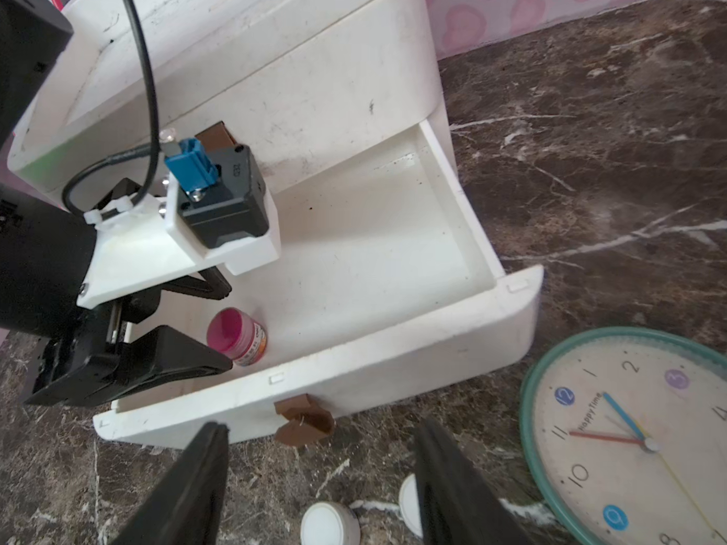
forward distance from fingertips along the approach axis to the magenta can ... 134 mm
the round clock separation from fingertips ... 219 mm
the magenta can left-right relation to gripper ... left
